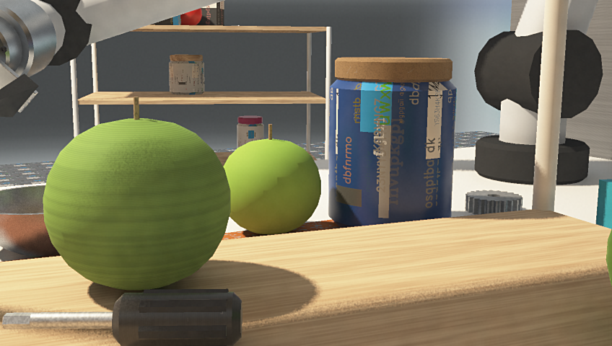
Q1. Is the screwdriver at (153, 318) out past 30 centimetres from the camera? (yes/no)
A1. No.

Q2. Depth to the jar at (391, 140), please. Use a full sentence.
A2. Measured from the camera, the jar at (391, 140) is 45.8 centimetres away.

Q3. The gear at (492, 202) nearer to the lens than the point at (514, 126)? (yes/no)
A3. Yes.

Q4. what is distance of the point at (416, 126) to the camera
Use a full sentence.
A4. The point at (416, 126) appears at a camera distance of 45.8 centimetres.

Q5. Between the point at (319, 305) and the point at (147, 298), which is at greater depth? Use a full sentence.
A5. Looking at the point at (319, 305) and the point at (147, 298), the one further back is the point at (319, 305).

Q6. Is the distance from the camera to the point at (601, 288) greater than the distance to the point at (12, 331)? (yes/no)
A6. Yes.

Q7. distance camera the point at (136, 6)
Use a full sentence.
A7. From the lens, the point at (136, 6) is about 69.3 centimetres away.

